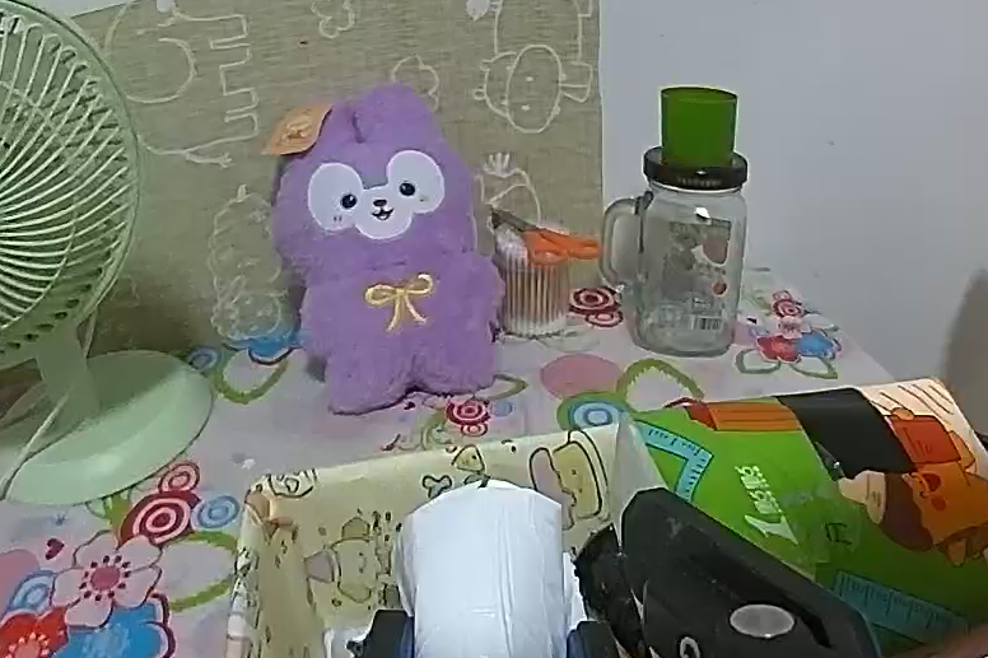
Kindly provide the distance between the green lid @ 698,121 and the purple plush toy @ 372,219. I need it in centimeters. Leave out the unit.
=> 22.2
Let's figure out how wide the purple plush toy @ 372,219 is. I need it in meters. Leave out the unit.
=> 0.122
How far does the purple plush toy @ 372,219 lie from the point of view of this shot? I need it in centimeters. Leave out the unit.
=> 49.1
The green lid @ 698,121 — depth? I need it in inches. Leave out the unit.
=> 18.4
